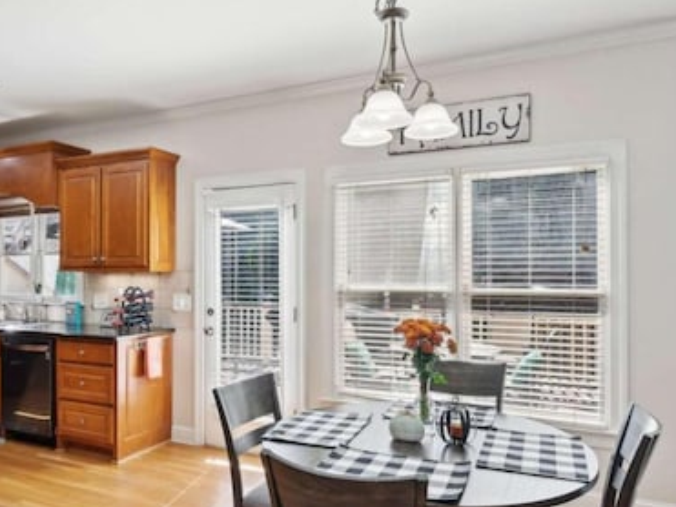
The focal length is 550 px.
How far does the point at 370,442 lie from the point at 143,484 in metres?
2.10

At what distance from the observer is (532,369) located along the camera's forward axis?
3364 millimetres

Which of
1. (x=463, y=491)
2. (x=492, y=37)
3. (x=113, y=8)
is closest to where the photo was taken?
(x=463, y=491)

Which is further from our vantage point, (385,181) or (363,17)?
(385,181)

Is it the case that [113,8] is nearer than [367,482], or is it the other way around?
[367,482]

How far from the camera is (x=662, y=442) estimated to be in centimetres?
315

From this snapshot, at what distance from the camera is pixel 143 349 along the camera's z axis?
4.03 metres

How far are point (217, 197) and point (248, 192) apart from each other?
283mm

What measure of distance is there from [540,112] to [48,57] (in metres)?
3.00

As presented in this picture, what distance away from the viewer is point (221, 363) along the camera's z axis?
4.20 m

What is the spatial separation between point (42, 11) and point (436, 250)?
2.60 metres

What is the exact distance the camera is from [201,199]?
168 inches

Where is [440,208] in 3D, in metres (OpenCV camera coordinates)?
(0.63, -0.28, 3.59)

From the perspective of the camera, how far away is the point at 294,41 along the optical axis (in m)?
3.24

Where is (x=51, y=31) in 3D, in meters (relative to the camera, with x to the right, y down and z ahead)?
(-1.60, -1.23, 3.00)

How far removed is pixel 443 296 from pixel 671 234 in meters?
1.25

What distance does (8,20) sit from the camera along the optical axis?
9.35 feet

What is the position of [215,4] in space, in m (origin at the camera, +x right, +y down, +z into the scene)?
(-0.62, -1.24, 2.79)

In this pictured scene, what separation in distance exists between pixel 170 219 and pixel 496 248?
2481mm

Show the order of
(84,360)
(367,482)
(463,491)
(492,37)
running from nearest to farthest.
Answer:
(367,482) → (463,491) → (492,37) → (84,360)

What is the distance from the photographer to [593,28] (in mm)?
3224

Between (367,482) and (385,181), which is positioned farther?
(385,181)

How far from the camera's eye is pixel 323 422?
228 cm
